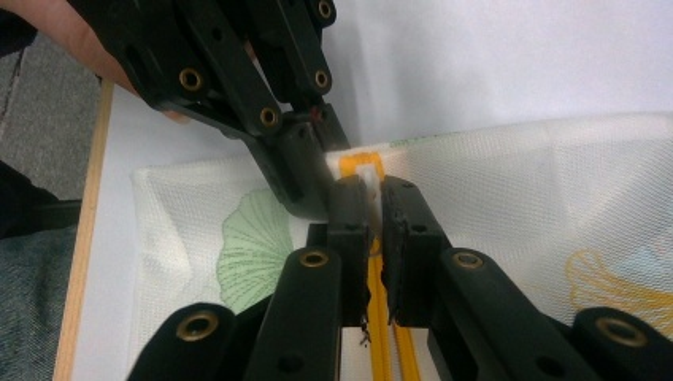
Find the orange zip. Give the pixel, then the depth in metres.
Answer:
(381, 334), 0.099 metres

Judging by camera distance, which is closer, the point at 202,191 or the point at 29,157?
the point at 202,191

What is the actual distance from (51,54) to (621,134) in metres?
1.33

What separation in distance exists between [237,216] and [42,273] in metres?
0.17

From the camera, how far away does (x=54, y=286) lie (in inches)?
8.27

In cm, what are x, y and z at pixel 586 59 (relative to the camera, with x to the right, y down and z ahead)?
(12.2, -6.3, 16.6)

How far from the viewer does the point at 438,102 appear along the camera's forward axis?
0.523ft

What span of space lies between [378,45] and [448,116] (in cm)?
5.1

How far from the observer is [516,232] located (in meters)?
0.14

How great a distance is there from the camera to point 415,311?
0.08m

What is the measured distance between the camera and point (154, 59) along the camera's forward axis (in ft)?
0.25

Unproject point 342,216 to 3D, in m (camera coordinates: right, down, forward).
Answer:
(0.001, 0.006, 0.079)

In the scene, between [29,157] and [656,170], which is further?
[29,157]

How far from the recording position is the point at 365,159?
10.1 centimetres

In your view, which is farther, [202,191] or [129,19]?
[202,191]

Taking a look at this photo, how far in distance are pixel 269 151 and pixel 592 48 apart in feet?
0.56

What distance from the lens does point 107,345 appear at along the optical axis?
4.79 inches

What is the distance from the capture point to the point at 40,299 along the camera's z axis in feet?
0.66
